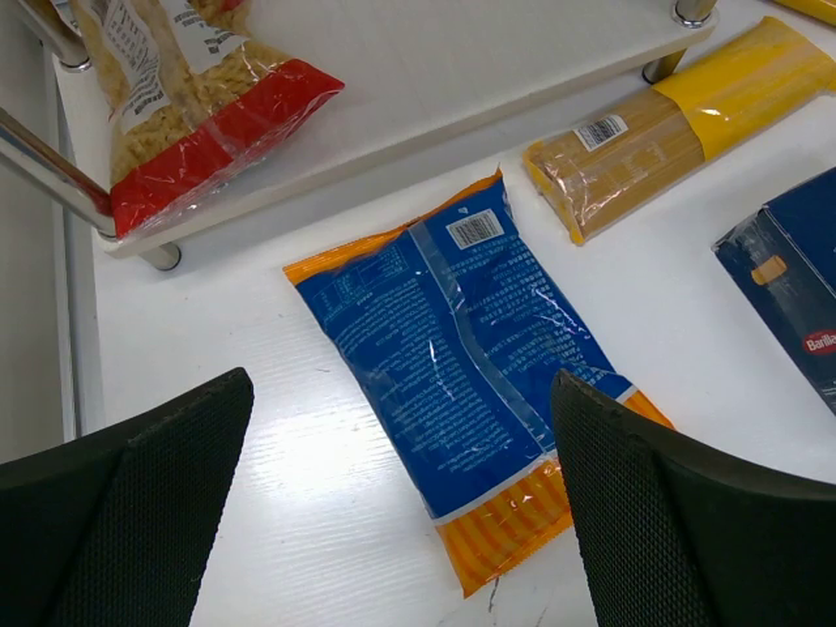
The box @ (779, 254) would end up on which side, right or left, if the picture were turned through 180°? left
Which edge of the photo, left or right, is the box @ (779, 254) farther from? left
